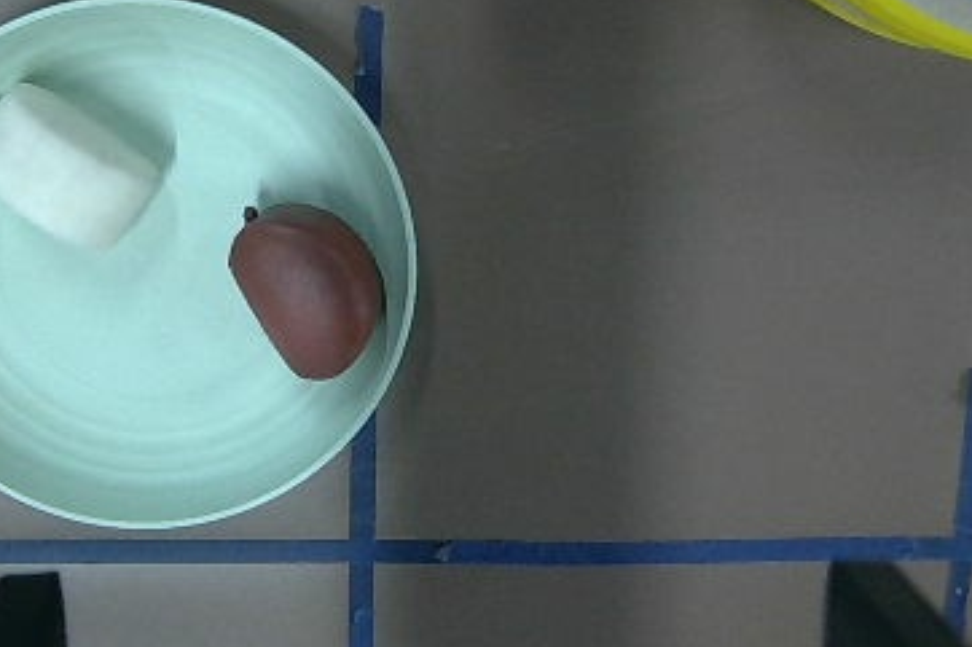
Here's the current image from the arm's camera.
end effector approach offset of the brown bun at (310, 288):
27 centimetres.
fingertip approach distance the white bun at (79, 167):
27 centimetres.
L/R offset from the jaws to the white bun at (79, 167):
10 centimetres to the left.
